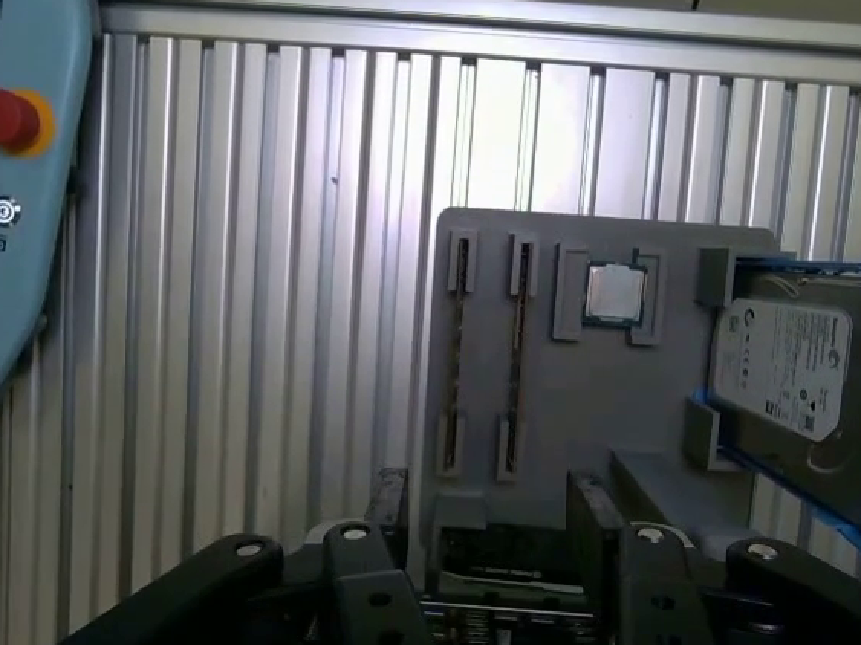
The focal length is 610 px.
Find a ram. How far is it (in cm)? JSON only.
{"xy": [514, 353], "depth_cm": 36.7}
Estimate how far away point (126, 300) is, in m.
0.375
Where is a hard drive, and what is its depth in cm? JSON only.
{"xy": [796, 376], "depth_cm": 28.2}
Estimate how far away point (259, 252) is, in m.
0.374
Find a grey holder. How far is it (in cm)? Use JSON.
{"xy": [568, 416], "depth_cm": 37.2}
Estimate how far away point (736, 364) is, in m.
0.333
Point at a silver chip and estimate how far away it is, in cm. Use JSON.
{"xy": [617, 295], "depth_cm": 35.5}
